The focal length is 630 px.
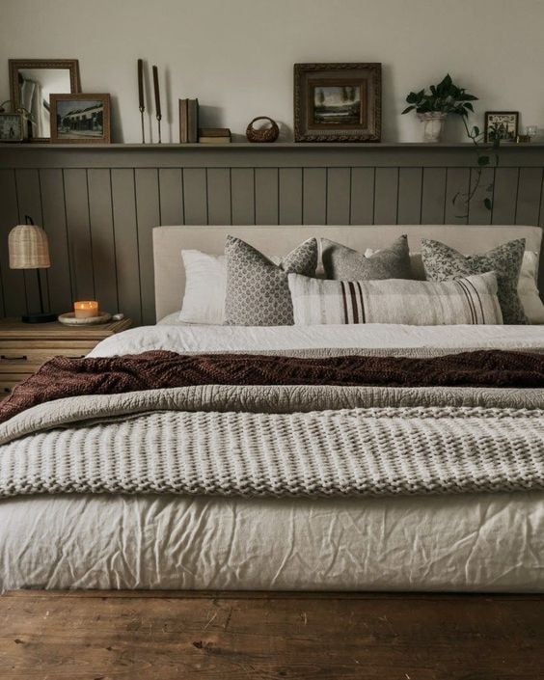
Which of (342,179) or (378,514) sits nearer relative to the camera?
(378,514)

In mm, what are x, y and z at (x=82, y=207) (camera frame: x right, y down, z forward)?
(-957, -668, 3160)

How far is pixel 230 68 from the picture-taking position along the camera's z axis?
302 centimetres

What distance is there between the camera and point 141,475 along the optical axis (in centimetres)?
109

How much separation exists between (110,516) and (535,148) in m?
2.79

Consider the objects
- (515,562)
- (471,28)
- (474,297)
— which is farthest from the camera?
(471,28)

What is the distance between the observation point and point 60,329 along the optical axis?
2842 millimetres

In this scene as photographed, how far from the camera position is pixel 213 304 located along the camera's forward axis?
2680 millimetres

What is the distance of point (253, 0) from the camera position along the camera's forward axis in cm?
296

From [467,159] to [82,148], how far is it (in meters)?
1.88

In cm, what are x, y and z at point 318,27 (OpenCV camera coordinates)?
(22, -149, 298)

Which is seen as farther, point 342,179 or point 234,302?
point 342,179

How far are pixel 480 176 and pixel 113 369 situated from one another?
229 cm

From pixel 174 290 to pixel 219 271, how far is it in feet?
1.45

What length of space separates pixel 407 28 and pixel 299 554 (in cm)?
273

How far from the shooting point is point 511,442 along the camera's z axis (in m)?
1.14

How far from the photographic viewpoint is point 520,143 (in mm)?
2988

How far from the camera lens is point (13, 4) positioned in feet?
9.76

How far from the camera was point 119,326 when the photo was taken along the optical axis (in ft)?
9.62

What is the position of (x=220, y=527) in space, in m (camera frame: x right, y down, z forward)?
(-0.09, 0.32, 1.07)

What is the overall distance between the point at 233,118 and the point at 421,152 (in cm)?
94

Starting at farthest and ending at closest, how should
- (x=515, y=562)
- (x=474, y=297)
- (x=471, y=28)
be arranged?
(x=471, y=28)
(x=474, y=297)
(x=515, y=562)

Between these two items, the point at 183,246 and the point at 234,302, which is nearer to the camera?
the point at 234,302
